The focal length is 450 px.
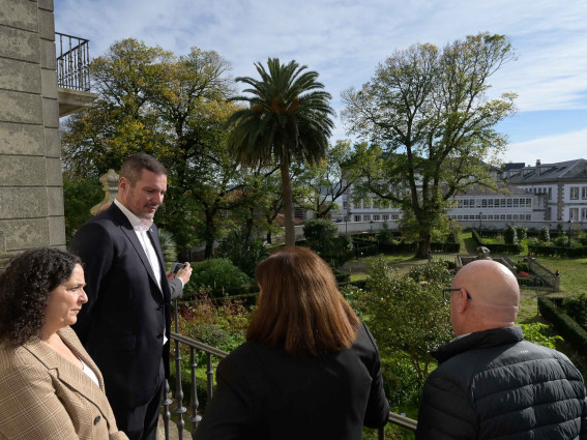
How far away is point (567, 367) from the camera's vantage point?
6.05 ft

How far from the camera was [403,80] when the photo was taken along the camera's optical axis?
98.6ft

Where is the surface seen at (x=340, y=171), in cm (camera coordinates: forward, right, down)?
(4118, 430, -450)

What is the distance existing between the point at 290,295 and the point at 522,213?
224 feet

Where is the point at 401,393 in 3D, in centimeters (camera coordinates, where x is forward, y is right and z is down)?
(973, 234, 379)

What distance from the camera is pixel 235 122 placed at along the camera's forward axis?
22791 mm

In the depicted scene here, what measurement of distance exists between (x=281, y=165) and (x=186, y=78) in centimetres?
839

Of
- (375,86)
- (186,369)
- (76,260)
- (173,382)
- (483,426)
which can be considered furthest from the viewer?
(375,86)

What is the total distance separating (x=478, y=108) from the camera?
96.9 ft

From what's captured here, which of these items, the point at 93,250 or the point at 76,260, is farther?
the point at 93,250

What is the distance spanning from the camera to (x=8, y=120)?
22.4 ft

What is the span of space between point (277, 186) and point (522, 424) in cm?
2894

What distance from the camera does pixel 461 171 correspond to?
30.8 metres

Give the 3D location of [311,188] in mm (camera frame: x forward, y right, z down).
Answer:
(36240, 1430, -2531)

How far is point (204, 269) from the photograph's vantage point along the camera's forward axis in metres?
16.4

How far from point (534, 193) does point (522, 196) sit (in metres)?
4.76

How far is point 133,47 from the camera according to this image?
80.6ft

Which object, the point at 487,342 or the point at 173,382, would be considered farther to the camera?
the point at 173,382

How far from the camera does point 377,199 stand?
35.0 meters

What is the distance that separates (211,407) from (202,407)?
6899 mm

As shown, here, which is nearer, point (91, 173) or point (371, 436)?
point (371, 436)

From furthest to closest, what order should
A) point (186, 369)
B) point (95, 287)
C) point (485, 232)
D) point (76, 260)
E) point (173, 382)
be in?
point (485, 232)
point (186, 369)
point (173, 382)
point (95, 287)
point (76, 260)

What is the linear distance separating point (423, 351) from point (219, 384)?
8.93m
